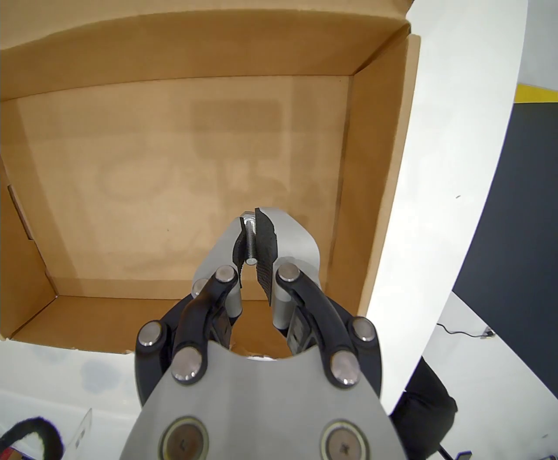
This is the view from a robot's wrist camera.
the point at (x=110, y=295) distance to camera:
22.6 centimetres
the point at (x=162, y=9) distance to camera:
8.2 centimetres
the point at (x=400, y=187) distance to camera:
17.4 centimetres
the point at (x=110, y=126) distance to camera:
16.1 centimetres
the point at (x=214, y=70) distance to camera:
13.6 centimetres
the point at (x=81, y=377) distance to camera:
30.2 centimetres
